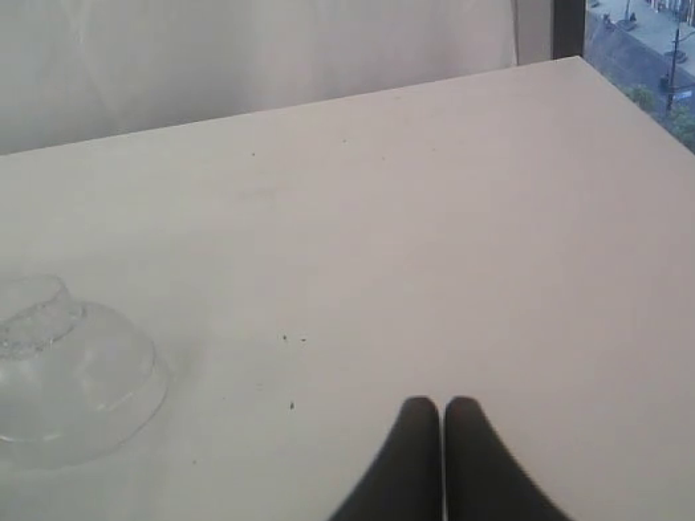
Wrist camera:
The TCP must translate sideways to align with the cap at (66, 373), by seven inches to the left.
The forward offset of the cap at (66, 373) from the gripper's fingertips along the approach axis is eight inches.
